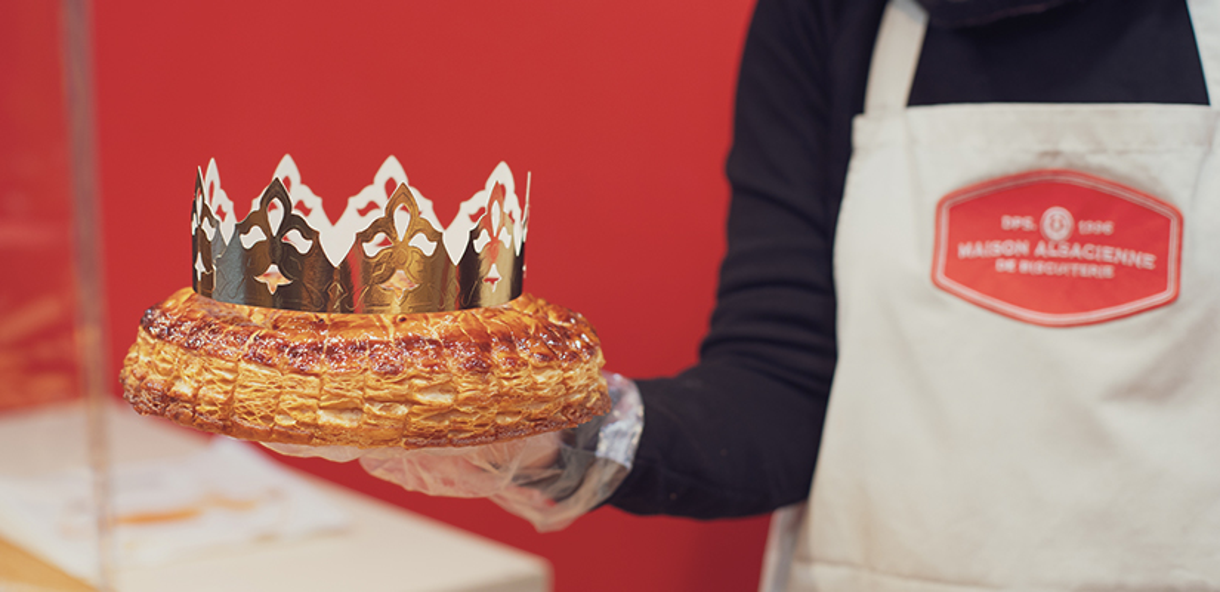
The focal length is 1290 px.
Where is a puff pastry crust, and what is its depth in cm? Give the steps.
Location: (364, 372)
Endpoints: (124, 367), (604, 381)
Size in the image = √((604 - 124)² + (381 - 367)²) = 480 px
Physical size ≈ 24.0 cm
Distance = focal length · physical size / size in the image = 1290 · 24.0 / 480 = 64.5 cm
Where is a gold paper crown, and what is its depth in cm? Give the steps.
Location: (360, 246)
Endpoints: (194, 246), (522, 249)
Size in the image = √((522 - 194)² + (249 - 246)²) = 328 px
Physical size ≈ 16.3 cm
Distance = focal length · physical size / size in the image = 1290 · 16.3 / 328 = 64.1 cm
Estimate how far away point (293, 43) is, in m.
0.89
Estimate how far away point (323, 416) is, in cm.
63.6
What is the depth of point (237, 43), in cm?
92.7
